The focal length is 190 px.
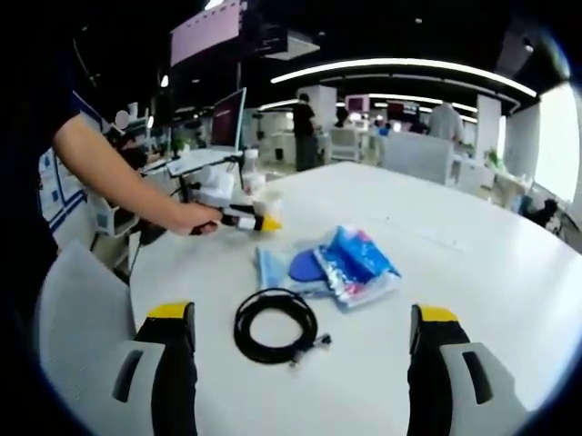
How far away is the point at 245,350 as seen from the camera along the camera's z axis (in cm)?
19.1

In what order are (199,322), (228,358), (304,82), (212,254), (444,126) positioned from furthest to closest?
(304,82)
(444,126)
(212,254)
(199,322)
(228,358)

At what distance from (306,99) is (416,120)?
6.819 feet

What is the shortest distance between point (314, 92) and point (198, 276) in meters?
5.950

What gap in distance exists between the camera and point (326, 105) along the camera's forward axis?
4917 mm

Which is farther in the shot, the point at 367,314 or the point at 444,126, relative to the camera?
the point at 444,126

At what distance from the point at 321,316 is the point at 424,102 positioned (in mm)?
6083

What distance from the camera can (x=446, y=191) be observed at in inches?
27.06

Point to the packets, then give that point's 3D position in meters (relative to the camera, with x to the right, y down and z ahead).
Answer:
[342, 262], at (0.071, 0.068, 0.307)

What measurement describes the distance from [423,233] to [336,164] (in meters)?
0.758

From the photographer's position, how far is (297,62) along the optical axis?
11.110 ft

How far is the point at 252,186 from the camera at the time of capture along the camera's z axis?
18.27 inches

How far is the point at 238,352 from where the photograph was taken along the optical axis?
19.0 cm

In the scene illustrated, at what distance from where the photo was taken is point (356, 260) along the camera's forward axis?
0.930 ft

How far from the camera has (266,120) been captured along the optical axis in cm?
487.3

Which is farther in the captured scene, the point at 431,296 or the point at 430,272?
the point at 430,272

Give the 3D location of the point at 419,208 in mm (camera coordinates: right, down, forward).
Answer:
(384, -43, 531)

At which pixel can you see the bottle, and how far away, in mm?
(251, 177), 456 mm

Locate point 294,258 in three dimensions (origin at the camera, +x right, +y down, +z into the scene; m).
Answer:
(-0.009, 0.065, 0.340)

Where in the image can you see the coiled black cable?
(275, 325)

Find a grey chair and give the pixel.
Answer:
[72, 300]
